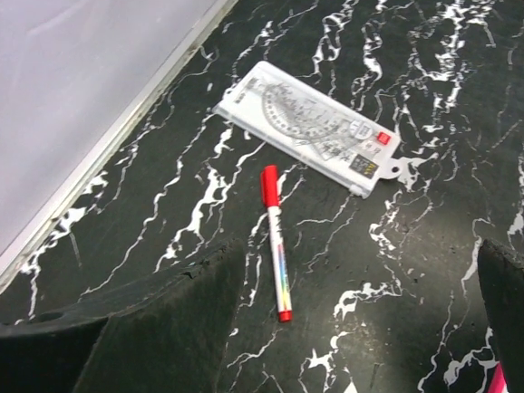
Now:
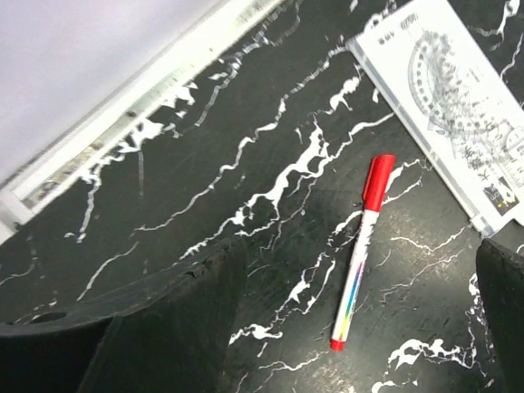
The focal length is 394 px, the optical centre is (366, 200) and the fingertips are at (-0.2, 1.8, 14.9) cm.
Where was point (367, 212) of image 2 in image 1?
[270, 210]
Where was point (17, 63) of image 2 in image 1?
out of view
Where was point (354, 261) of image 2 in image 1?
[274, 247]
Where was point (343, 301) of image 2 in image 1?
[277, 282]
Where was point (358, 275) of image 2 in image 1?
[281, 257]
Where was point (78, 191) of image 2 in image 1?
[20, 283]
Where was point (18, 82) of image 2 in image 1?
out of view
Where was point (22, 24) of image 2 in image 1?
out of view
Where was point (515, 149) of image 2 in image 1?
[358, 134]
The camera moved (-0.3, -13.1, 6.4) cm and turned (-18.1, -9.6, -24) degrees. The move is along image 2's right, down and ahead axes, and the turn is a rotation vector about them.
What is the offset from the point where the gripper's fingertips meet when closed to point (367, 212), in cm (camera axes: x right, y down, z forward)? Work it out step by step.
In image 1: (270, 210)
Lens distortion: small
Without the rotation = (270, 210) rotated by (18.1, 9.6, 24) degrees = (364, 59)
Parallax in y = 59 − 212 = -153 px
Pixels from centre = 59 − 200 = -141 px
Depth = (focal length × move down − pixels from centre × move ahead) ÷ parallax = (394 × (-13.1) − (-141) × 6.4) ÷ (-153) = (-5161.4 − (-902.4)) ÷ (-153) = -4259 ÷ (-153) = 27.8 cm
Right of the camera = (x − centre x) × depth ÷ focal length = (367 − 366) × 27.8 ÷ 394 = 0.1 cm
Down from the camera = (y − centre y) × depth ÷ focal length = (212 − 200) × 27.8 ÷ 394 = 0.8 cm
From the fingertips = (right, down, depth) − fingertips = (0.1, 0.8, 27.8) − (-0.2, 1.8, 14.9) = (0.3, -1.0, 12.9) cm
Between the fingers? no
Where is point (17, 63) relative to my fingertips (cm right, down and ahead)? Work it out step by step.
In image 1: out of view, so can't triangulate
Estimated depth ≈ 22.5 cm
Right of the camera ≈ -20.3 cm
Down from the camera ≈ -8.0 cm
From the fingertips = (right, down, depth) − fingertips = (-20.3, -8.0, 22.5) − (-0.2, 1.8, 14.9) = (-20.1, -9.8, 7.6) cm
Between the fingers? no
